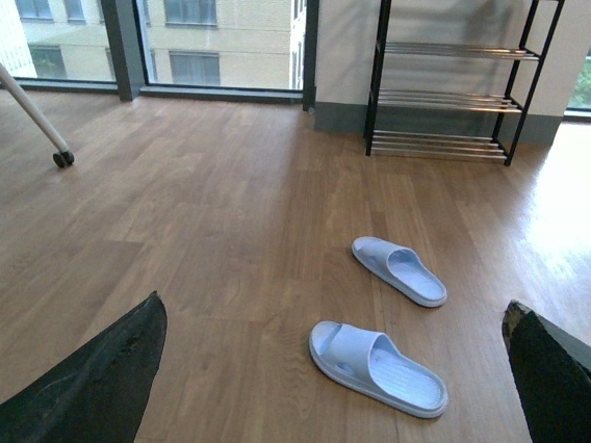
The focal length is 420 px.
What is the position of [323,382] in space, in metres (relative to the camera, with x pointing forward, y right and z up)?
(0.661, 0.044, -0.257)

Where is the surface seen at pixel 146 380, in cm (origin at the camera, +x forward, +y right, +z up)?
(8.9, -3.2, -3.4)

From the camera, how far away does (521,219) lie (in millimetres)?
1083

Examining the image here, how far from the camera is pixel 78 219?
41.10 inches

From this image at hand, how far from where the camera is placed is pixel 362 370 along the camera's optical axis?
25.14 inches

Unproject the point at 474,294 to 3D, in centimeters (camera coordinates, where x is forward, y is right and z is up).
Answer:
(84.3, 36.6, -15.0)

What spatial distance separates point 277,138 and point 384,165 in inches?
16.46

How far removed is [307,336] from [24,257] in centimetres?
66.0

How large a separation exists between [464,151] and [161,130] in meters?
1.117

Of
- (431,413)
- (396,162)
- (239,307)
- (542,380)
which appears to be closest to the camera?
(542,380)

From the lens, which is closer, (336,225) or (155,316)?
(155,316)

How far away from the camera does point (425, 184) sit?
49.04 inches

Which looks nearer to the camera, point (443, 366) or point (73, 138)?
point (443, 366)

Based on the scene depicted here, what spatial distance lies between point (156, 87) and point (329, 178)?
3.584 feet

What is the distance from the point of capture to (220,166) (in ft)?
4.320

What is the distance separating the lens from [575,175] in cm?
132.0

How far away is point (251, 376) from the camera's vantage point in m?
0.663

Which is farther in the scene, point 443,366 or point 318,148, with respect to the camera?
point 318,148

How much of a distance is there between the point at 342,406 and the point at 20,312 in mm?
614

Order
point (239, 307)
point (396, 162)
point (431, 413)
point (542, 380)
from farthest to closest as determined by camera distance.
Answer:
point (396, 162) → point (239, 307) → point (431, 413) → point (542, 380)

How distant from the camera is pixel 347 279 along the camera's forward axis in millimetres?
873

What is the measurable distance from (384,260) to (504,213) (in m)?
0.464

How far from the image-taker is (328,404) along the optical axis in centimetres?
63.2
